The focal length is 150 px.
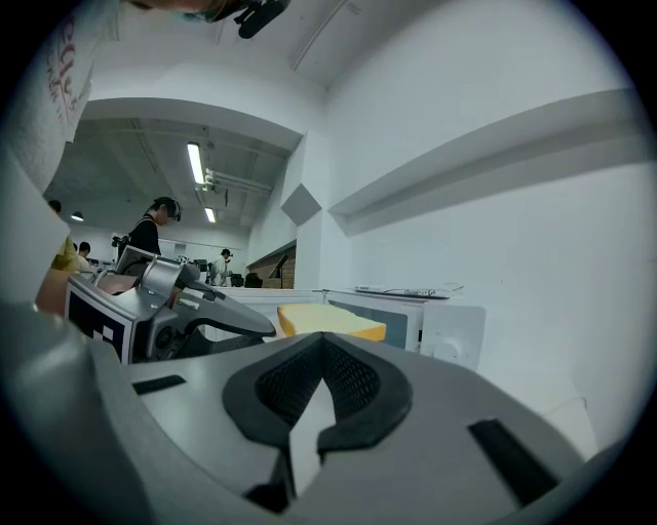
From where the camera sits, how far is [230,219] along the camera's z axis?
4.899 m

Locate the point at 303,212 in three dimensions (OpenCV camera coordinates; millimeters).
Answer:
(-169, -324, 1075)

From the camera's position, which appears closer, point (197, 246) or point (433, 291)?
point (433, 291)

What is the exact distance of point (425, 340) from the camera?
0.211 meters

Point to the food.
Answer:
[331, 323]

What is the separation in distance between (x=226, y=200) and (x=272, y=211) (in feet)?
6.358

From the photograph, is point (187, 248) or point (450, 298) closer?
point (450, 298)

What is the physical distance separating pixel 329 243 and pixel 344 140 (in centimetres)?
67.5

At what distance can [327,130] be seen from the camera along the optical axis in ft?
3.513

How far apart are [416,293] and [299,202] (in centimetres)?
94.2

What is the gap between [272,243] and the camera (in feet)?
7.411

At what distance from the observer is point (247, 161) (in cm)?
251.8

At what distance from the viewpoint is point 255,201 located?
380.3 cm

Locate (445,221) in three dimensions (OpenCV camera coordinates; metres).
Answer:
(0.453, -0.139, 0.507)

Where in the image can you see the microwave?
[421,317]

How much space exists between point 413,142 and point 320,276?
0.764 metres

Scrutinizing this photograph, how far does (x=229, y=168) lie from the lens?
265.1cm

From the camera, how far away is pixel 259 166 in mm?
2646

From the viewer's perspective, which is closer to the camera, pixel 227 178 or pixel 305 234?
pixel 305 234
